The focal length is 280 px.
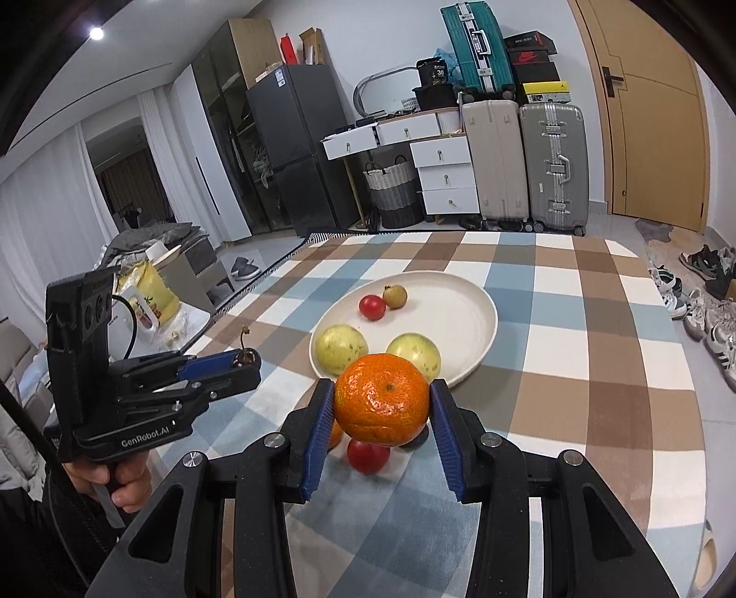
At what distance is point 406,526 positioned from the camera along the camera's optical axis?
163 mm

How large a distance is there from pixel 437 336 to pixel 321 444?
24.2 centimetres

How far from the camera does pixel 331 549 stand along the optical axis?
0.516 ft

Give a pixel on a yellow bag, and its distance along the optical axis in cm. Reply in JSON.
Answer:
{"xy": [152, 299], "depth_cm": 77.7}

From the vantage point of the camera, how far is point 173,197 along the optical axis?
102.59 inches

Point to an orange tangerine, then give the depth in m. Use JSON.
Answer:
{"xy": [381, 406], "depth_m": 0.105}

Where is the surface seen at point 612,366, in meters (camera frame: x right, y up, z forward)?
(0.227, -0.048, 0.207)

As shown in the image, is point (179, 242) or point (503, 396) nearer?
point (503, 396)

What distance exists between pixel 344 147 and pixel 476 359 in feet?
6.443

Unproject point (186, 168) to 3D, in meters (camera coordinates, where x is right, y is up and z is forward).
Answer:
(-2.508, 1.928, 2.590)

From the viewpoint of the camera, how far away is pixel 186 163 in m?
2.563

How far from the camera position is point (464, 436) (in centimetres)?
8.0

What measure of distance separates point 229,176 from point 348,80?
1.735 metres

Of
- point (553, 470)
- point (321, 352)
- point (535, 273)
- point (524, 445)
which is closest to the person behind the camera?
point (553, 470)

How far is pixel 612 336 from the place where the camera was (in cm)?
23.4

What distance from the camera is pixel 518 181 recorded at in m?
1.353

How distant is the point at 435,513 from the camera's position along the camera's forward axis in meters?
0.166

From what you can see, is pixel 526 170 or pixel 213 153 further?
pixel 213 153

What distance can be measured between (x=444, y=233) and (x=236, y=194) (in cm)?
306.2
